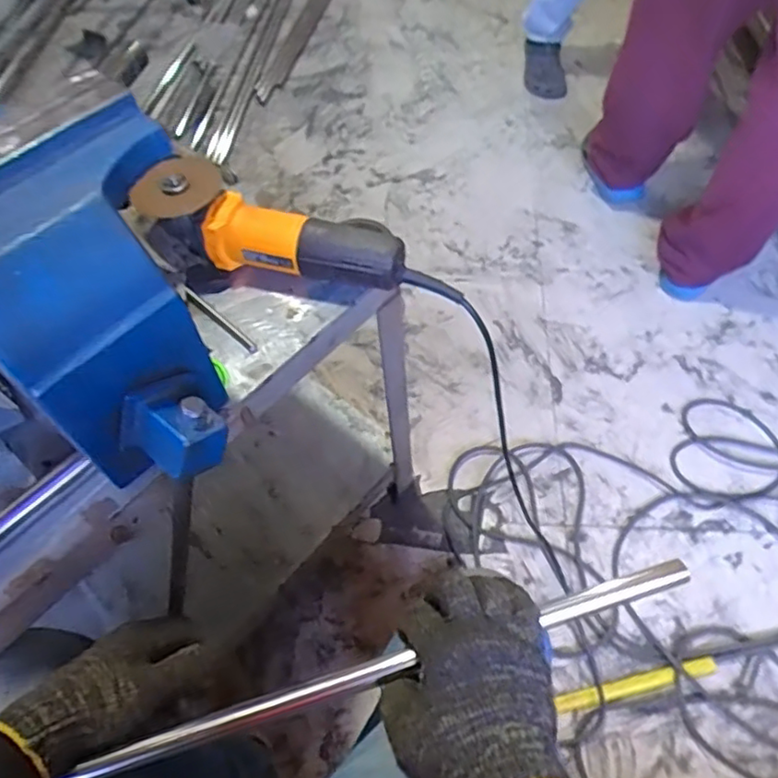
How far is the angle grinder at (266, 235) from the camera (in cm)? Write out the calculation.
Endpoints: (132, 188), (395, 288)
True size ≈ 29.3 cm
Apparent size = √((395 − 132)² + (288 − 188)²) = 281 px
Focal length ≈ 640 px
Distance = focal length × true size / apparent size = 640 × 29.3 / 281 = 66.7 cm
